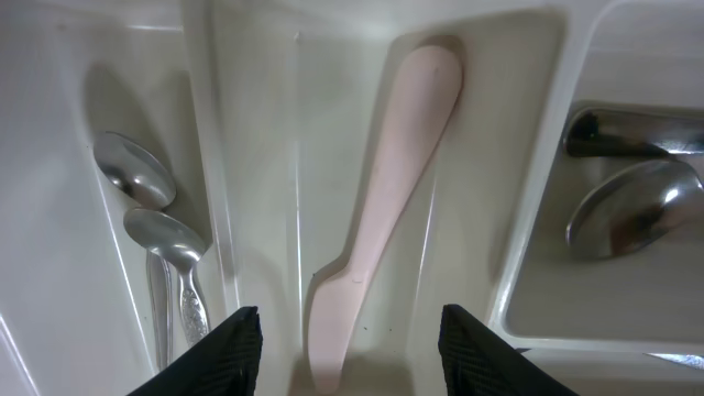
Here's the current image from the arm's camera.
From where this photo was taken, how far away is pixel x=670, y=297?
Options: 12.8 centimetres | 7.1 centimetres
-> 12.8 centimetres
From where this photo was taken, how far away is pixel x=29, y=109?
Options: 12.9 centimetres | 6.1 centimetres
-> 12.9 centimetres
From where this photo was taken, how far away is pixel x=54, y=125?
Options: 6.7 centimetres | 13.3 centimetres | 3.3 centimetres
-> 13.3 centimetres
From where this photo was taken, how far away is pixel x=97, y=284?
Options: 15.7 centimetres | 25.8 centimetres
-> 15.7 centimetres
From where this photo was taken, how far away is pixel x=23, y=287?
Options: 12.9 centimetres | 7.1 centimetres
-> 12.9 centimetres
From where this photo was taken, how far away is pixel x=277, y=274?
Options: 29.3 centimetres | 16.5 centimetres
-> 16.5 centimetres
